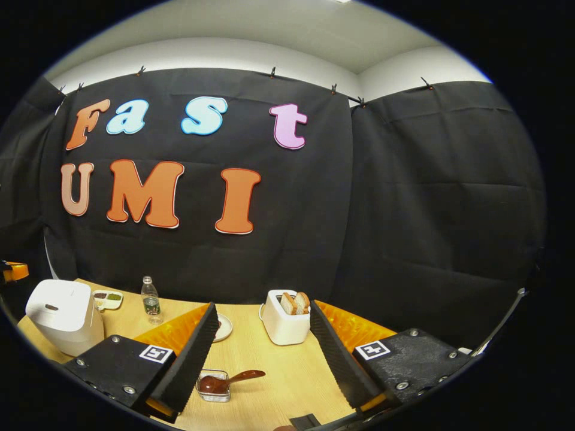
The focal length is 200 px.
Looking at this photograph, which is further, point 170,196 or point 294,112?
point 294,112

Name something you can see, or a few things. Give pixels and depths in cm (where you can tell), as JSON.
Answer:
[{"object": "wooden table", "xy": [259, 359], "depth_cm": 40.1}, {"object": "small sauce dish", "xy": [107, 297]}, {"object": "white toaster", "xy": [286, 319], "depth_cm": 46.4}, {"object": "water bottle", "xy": [150, 296]}, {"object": "wire chopstick holder", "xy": [212, 386]}, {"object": "wooden spoon", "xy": [237, 376]}]

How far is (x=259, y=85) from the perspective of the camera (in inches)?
28.47

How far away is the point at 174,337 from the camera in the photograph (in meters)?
0.074

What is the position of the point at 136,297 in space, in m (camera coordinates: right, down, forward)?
(-0.650, 0.415, 0.568)

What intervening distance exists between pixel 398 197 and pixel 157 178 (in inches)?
38.57

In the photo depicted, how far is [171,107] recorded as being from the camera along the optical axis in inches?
23.51

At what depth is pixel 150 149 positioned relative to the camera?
592mm

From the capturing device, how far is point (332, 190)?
2.898 ft

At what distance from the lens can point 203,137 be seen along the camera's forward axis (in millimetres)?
667

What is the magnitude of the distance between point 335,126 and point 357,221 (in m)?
0.567

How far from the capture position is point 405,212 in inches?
25.77

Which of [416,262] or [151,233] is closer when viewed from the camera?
[416,262]

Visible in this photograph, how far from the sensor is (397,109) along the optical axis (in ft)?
2.254

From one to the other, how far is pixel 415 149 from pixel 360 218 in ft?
1.472

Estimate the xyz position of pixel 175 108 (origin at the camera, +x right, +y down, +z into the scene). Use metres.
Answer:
(-0.471, -0.552, 0.604)

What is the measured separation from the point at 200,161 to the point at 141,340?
74.8 cm
